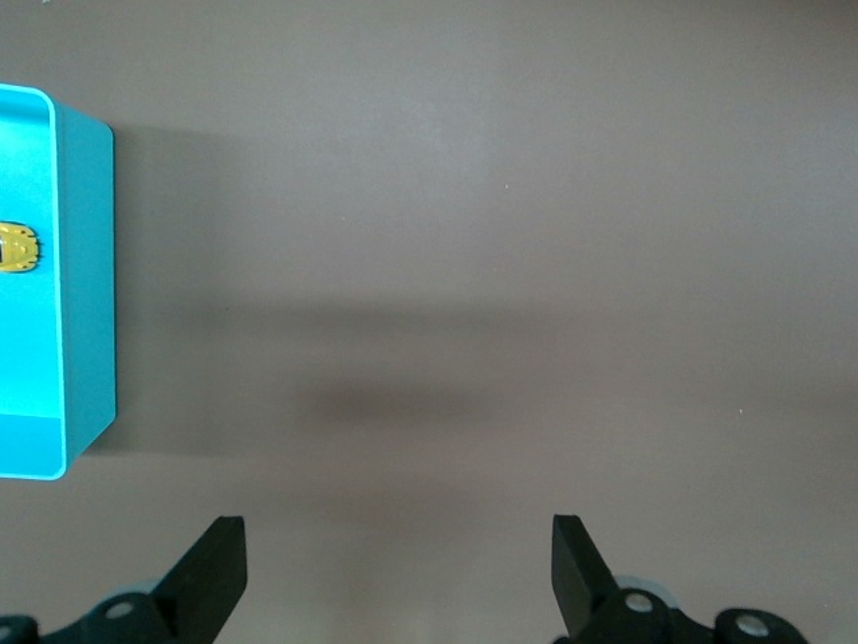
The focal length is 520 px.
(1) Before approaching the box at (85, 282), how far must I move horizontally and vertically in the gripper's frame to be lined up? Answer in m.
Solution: The in-plane displacement from the gripper axis to the box at (85, 282) amounts to 0.297 m to the left and 0.077 m up.
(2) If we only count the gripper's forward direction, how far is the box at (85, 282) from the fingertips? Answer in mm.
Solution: In the pointing direction, the distance still to close between the jaws and the box at (85, 282) is 297 mm.
